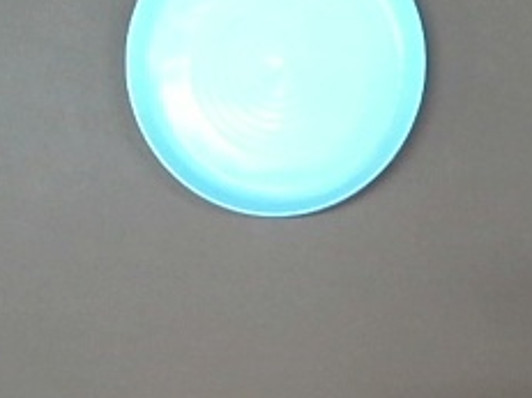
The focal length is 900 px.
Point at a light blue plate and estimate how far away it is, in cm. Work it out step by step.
Pixel: (277, 51)
Edge pixels: (127, 62), (424, 62)
Size in pixels = 424 − 127 = 297 px
True size ≈ 18.3 cm
Depth = focal length × true size ÷ size in pixels = 900 × 18.3 ÷ 297 = 55.5 cm
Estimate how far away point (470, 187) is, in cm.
57.0
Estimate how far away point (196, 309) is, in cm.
59.1
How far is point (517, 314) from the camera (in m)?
0.581
